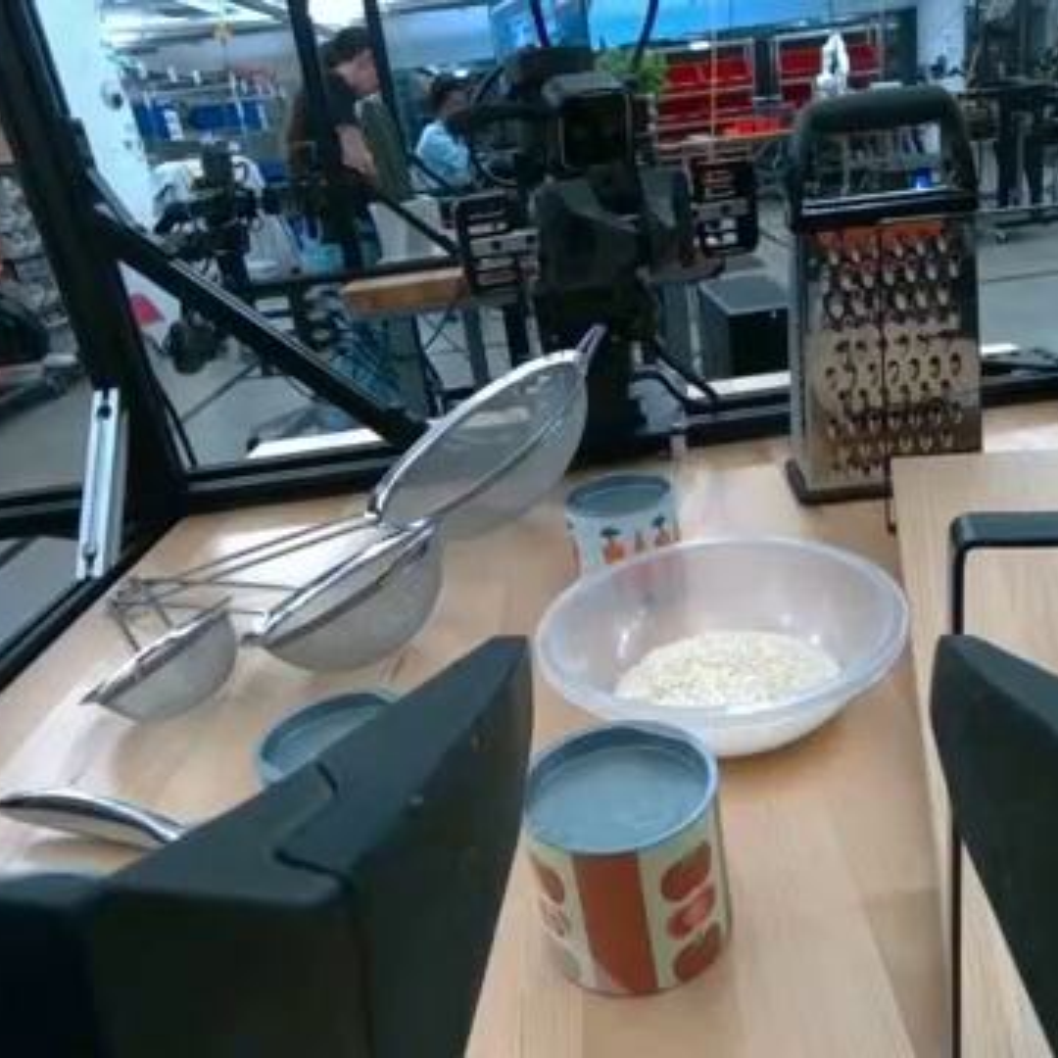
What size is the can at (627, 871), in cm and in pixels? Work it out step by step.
Real size: about 8.3 cm
Edge pixels: (613, 724), (640, 996)
Size in the image = sqrt((640 - 613)^2 + (996 - 724)^2) = 273 px
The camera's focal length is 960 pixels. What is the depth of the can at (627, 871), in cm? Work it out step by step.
Depth = focal length * real size / size in the image = 960 * 8.3 / 273 = 29.2 cm
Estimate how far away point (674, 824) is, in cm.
28.0
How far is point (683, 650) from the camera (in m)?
0.443
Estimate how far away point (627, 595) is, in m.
0.443
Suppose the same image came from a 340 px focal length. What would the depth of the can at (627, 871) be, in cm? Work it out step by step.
Depth = focal length * real size / size in the image = 340 * 8.3 / 273 = 10.3 cm
